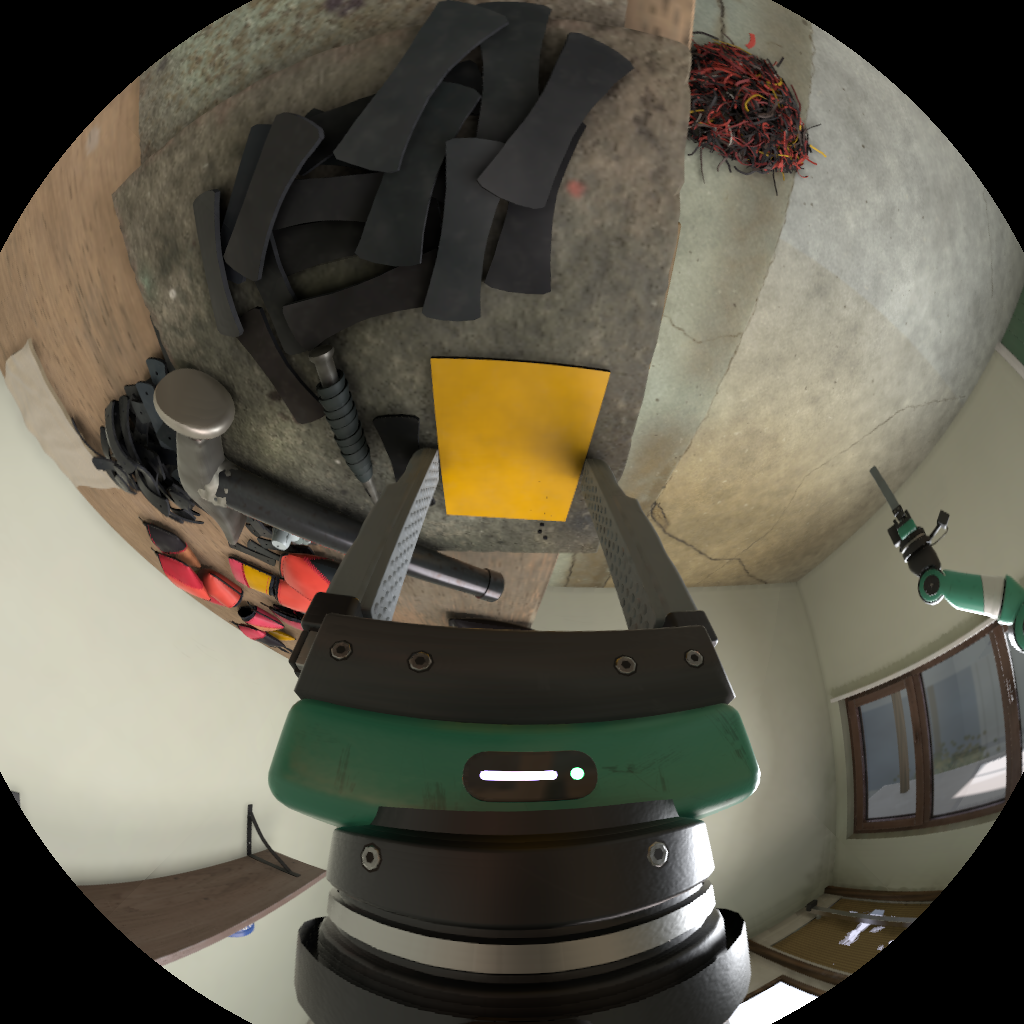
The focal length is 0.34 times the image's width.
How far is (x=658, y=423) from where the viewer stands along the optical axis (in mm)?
986

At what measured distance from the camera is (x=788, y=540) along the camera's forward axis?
1520 millimetres

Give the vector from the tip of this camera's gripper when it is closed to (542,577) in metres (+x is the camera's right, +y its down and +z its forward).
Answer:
(0.029, 0.083, 0.153)

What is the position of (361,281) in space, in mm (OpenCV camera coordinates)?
(-53, -82, 96)

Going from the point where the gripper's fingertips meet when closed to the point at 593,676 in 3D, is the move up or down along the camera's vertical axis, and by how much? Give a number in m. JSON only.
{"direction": "down", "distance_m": 0.050}

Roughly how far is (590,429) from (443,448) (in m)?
0.068

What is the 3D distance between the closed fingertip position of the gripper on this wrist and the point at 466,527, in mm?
63

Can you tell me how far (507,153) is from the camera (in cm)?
5.7

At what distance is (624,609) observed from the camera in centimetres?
10.3

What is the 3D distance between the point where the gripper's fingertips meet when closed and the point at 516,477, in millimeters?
9

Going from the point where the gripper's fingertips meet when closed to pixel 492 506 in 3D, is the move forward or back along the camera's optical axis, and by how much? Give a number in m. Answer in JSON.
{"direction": "forward", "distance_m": 0.027}

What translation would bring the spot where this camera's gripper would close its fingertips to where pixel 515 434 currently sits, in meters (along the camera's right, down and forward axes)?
(0.002, -0.013, -0.015)

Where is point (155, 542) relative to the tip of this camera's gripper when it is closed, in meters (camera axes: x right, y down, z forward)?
(-0.460, 0.061, 0.108)

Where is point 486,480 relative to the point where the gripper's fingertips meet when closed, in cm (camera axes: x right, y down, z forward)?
(-1.3, 0.5, 1.0)

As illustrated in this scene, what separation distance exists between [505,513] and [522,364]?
95 mm

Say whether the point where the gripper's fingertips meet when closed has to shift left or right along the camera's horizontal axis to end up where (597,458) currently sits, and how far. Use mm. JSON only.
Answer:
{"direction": "right", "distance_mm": 42}

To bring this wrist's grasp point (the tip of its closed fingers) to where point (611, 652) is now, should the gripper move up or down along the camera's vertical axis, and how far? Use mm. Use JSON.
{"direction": "down", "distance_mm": 48}

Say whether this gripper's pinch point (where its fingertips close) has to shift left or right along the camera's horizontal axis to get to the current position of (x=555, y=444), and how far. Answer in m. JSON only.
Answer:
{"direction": "right", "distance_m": 0.020}

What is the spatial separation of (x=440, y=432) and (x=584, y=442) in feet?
0.216

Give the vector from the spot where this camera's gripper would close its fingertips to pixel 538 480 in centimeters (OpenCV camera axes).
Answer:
(1.4, 0.5, 0.9)
